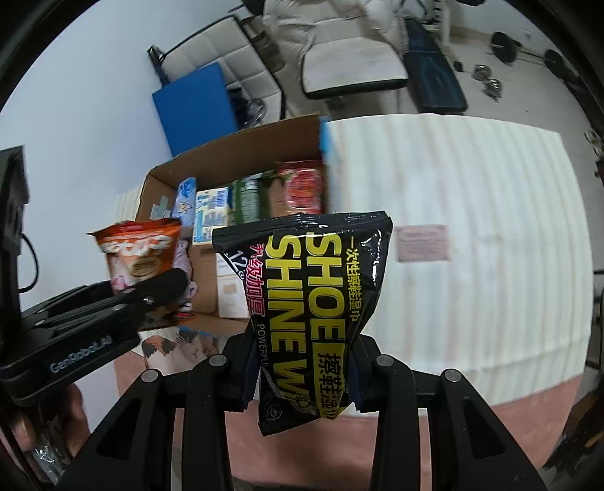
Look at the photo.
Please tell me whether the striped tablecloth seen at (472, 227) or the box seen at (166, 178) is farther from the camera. Out of the striped tablecloth seen at (472, 227) and the box seen at (166, 178), the one further from the camera is the box.
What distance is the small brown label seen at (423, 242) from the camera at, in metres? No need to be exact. The range from the camera to the small brown label seen at (423, 242) is 0.26 m.
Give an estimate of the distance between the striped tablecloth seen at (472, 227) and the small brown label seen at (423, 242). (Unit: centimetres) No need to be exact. The distance of the striped tablecloth seen at (472, 227) from the small brown label seen at (423, 242) is about 8 cm.
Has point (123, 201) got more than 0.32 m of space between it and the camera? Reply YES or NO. YES
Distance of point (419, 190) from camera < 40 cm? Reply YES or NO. YES
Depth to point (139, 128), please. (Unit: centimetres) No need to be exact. Seen from the camera, point (139, 128) lies at a depth of 55 cm.
